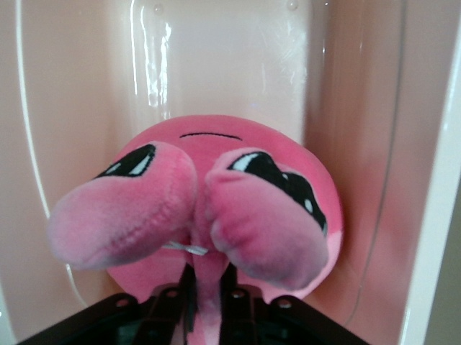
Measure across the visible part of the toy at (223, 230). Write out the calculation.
True size ≈ 12.5 cm
Edges: (114, 160), (313, 288)
Apparent size = sqrt((313 - 114)^2 + (288 - 160)^2) = 237 px
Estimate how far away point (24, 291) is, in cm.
17.2
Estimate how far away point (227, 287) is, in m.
0.123
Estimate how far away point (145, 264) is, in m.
0.148
